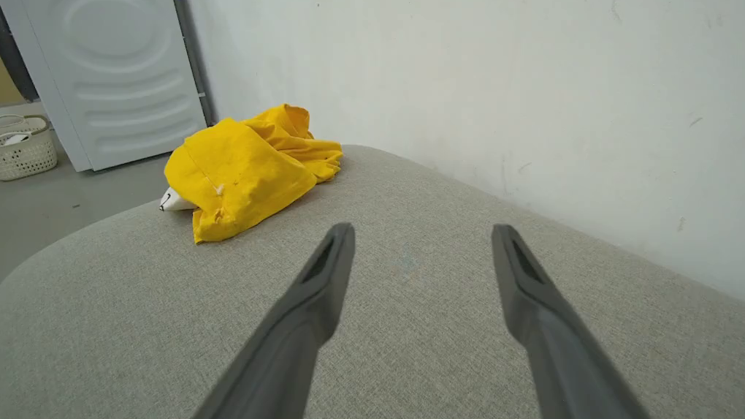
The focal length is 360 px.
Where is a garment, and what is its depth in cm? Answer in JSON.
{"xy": [244, 170], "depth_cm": 38.4}
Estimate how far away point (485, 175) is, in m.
0.641
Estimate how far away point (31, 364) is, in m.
0.260
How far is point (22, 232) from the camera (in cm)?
104.7
